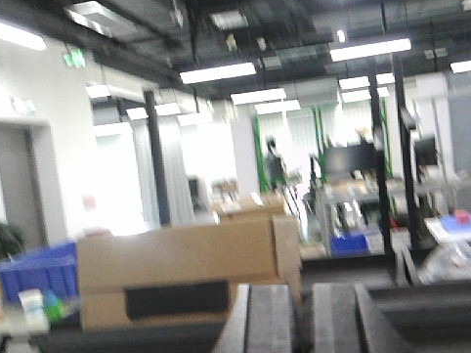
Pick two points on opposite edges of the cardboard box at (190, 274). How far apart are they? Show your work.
Real size ≈ 51.1 cm
Opposite edges: (79, 288), (300, 261)
Apparent size = √((300 − 79)² + (288 − 261)²) = 223 px
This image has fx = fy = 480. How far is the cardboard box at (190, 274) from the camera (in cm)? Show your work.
Depth = focal length × real size ÷ apparent size = 480 × 51.1 ÷ 223 = 110.0 cm
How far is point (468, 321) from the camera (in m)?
0.953
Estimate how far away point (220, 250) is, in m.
1.059
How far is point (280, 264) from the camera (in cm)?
106.3
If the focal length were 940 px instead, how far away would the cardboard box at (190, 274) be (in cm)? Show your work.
Depth = focal length × real size ÷ apparent size = 940 × 51.1 ÷ 223 = 215.4 cm
